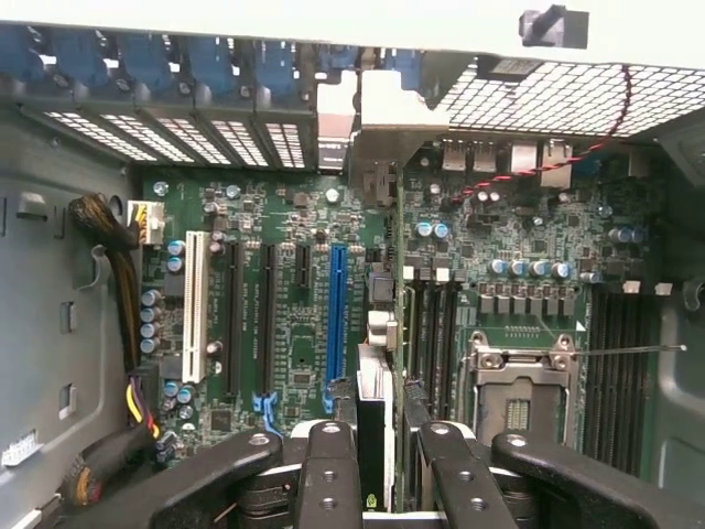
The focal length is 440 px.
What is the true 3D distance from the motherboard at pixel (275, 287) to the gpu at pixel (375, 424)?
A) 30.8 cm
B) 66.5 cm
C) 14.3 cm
C) 14.3 cm
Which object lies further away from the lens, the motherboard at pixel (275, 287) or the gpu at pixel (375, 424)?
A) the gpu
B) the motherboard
B) the motherboard
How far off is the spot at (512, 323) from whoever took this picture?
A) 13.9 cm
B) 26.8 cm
B) 26.8 cm
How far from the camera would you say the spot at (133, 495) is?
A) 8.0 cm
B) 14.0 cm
A) 8.0 cm
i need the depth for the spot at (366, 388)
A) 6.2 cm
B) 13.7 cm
B) 13.7 cm
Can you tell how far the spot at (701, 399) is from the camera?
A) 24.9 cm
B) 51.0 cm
A) 24.9 cm
